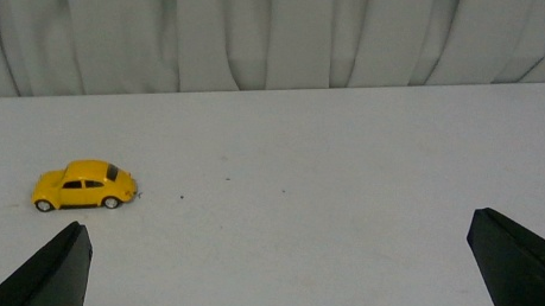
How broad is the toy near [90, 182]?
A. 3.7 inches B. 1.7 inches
B.
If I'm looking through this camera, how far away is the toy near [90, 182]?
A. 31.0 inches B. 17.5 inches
B.
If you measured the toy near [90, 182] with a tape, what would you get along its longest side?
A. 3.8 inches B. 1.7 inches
A.
